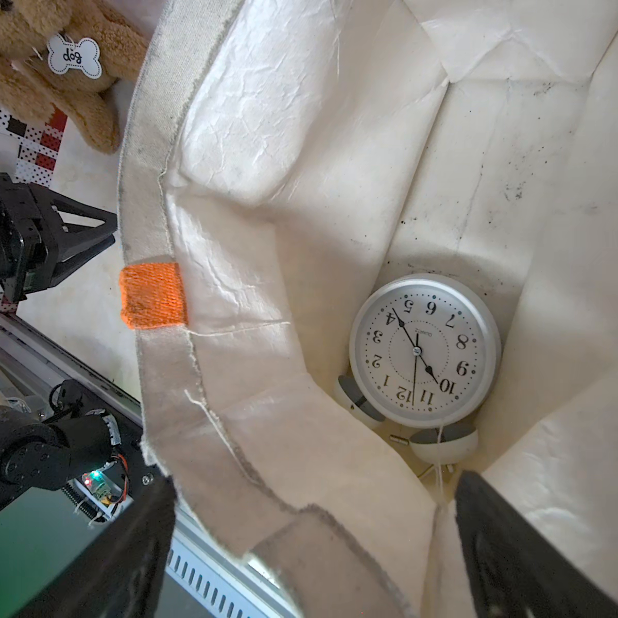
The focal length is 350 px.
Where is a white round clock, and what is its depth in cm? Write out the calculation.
Location: (424, 336)
Endpoints: (390, 418), (458, 282)
Span in the image = sqrt((458 - 390)^2 + (418 - 282)^2) = 152 px
Actual span ≈ 10.6 cm
Distance from the camera = focal length * actual span / span in the image = 350 * 10.6 / 152 = 24.4 cm
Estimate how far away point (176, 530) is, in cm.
37.7
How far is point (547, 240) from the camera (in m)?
0.261
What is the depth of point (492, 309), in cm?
27.9
